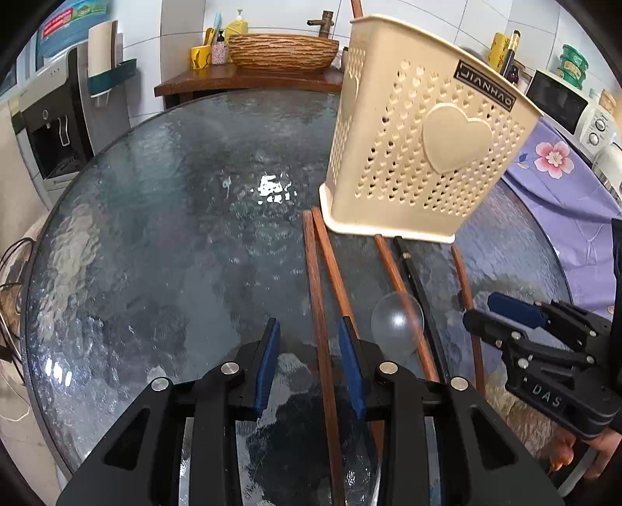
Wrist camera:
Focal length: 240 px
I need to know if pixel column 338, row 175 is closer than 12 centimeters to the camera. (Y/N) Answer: N
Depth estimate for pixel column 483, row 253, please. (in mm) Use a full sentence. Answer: From where the picture was taken, pixel column 483, row 253 is about 211 millimeters away.
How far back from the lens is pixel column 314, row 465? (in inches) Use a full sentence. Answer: Along the camera's viewing axis, pixel column 314, row 465 is 3.6 inches out.
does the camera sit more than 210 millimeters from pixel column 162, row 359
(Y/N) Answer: N
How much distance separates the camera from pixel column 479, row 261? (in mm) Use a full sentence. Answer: The camera is separated from pixel column 479, row 261 by 201 millimeters.
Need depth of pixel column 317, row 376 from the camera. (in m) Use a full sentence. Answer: The camera sees pixel column 317, row 376 at a depth of 0.122 meters.
